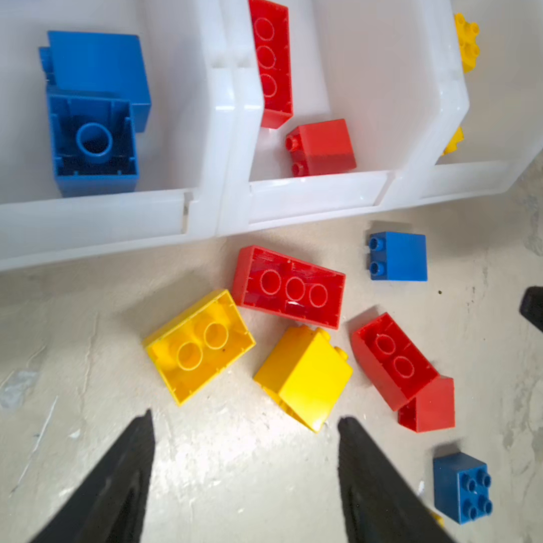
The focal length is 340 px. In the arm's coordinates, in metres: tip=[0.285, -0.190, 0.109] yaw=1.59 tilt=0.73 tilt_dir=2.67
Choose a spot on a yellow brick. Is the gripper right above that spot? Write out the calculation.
Yellow brick: at (199, 344)
Spot straight below the gripper: (184, 384)
Offset right in the picture ≈ 0.006 m
Offset up in the picture ≈ 0.017 m
Picture right, in the arm's axes = (cos(yaw), sin(yaw)) = (cos(1.59), sin(1.59)) = (-0.019, 1.000)
Picture up, in the arm's axes = (-sin(yaw), cos(yaw)) = (-1.000, -0.019)
Move = offset right · picture right + offset up · picture up = 0.006 · (-0.019, 1.000) + 0.017 · (-1.000, -0.019) = (-0.017, 0.006) m
Goal = tip + move = (0.285, -0.190) + (-0.017, 0.006) = (0.268, -0.184) m
Length of the move = √((-0.017)² + 0.006²) = 0.018 m
Lined up (within 0.02 m)? 0.018 < 0.02, so yes
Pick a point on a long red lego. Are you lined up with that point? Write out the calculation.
Long red lego: at (282, 285)
Spot straight below the gripper: (184, 384)
Offset right in the picture ≈ 0.054 m
Offset up in the picture ≈ 0.045 m
Picture right, in the arm's axes = (cos(yaw), sin(yaw)) = (cos(1.59), sin(1.59)) = (-0.019, 1.000)
Picture up, in the arm's axes = (-sin(yaw), cos(yaw)) = (-1.000, -0.019)
Move = offset right · picture right + offset up · picture up = 0.054 · (-0.019, 1.000) + 0.045 · (-1.000, -0.019) = (-0.046, 0.053) m
Goal = tip + move = (0.285, -0.190) + (-0.046, 0.053) = (0.239, -0.137) m
Length of the move = √((-0.046)² + 0.053²) = 0.070 m
Lined up (within 0.02 m)? 0.070 ≥ 0.02, so no
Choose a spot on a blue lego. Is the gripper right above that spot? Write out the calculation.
Blue lego: at (463, 479)
Spot straight below the gripper: (184, 384)
Offset right in the picture ≈ 0.194 m
Offset up in the picture ≈ -0.077 m
Picture right, in the arm's axes = (cos(yaw), sin(yaw)) = (cos(1.59), sin(1.59)) = (-0.019, 1.000)
Picture up, in the arm's axes = (-sin(yaw), cos(yaw)) = (-1.000, -0.019)
Move = offset right · picture right + offset up · picture up = 0.194 · (-0.019, 1.000) + (-0.077) · (-1.000, -0.019) = (0.073, 0.195) m
Goal = tip + move = (0.285, -0.190) + (0.073, 0.195) = (0.358, 0.005) m
Length of the move = √(0.073² + 0.195²) = 0.208 m
Lined up (within 0.02 m)? 0.208 ≥ 0.02, so no
